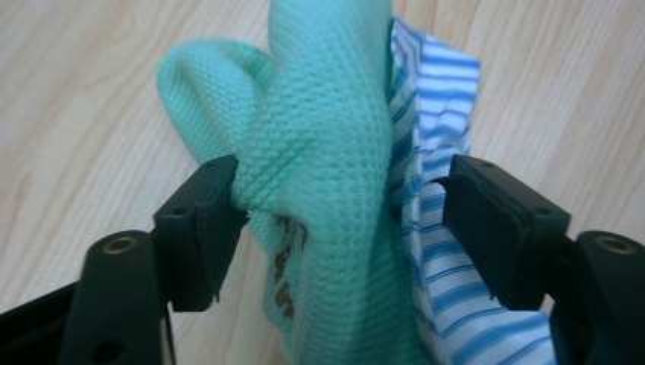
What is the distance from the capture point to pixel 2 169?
0.14 m

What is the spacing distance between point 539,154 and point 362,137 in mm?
104

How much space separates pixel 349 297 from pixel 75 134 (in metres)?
0.14

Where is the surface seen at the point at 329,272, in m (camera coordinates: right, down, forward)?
(0.002, 0.021, 0.075)

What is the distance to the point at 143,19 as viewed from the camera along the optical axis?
15.1cm

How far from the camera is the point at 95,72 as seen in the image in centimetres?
14.8

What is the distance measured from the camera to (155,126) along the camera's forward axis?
14.4cm

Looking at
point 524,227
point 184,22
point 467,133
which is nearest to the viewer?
point 524,227

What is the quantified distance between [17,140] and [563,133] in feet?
0.78

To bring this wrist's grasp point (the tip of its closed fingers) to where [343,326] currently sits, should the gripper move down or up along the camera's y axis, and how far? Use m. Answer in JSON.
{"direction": "down", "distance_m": 0.032}

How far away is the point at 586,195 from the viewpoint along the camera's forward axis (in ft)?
0.45

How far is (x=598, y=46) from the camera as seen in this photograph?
0.478ft

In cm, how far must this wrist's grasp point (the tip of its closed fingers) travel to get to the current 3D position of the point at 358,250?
3.8

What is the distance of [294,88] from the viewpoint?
0.251ft

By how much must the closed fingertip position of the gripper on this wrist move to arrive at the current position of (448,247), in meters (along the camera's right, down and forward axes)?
(0.033, 0.020, 0.001)

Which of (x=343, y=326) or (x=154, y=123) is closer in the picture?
(x=343, y=326)

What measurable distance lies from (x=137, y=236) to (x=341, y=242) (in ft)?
0.14

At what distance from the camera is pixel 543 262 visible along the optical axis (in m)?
0.07

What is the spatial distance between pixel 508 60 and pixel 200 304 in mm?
155

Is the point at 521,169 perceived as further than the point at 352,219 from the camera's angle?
Yes

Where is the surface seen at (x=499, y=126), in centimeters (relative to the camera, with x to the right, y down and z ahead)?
(7.6, -2.4, 14.1)

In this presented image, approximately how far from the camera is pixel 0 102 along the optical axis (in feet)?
0.48

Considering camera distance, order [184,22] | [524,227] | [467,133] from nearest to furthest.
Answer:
[524,227] < [467,133] < [184,22]

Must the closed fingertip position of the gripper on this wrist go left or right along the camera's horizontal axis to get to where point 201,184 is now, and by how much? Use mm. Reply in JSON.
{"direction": "left", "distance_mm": 40}

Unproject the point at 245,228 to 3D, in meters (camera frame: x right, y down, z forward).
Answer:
(-0.031, 0.018, 0.131)

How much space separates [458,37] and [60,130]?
181 mm

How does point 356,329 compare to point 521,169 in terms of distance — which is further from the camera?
point 521,169
